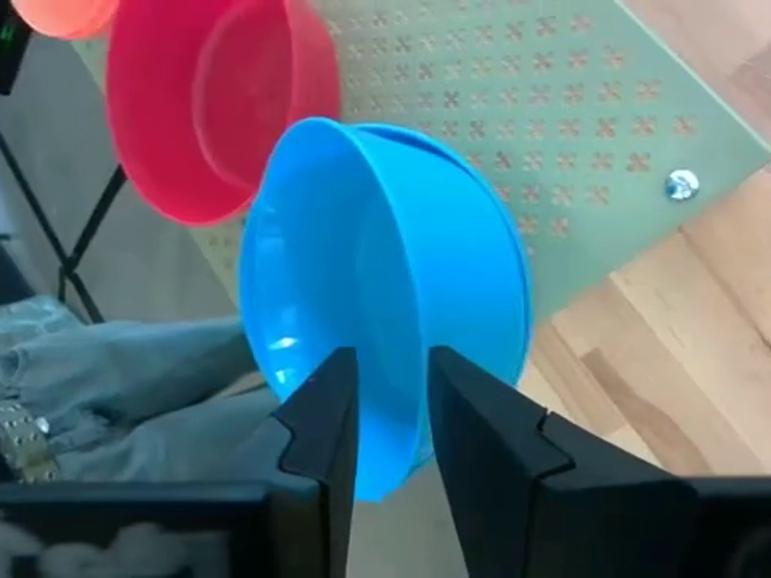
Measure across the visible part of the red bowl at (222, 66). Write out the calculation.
True size ≈ 10.7 cm
Edge pixels: (108, 112), (338, 112)
Size in pixels = 338 - 108 = 230 px
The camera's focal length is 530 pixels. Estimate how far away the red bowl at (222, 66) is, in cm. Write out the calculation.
Distance = focal length × true size / size in pixels = 530 × 10.7 / 230 = 24.7 cm
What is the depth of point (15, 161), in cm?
235.7
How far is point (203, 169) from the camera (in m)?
0.263
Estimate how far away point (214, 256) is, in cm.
29.0
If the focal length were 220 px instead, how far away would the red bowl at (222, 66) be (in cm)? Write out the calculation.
Distance = focal length × true size / size in pixels = 220 × 10.7 / 230 = 10.2 cm
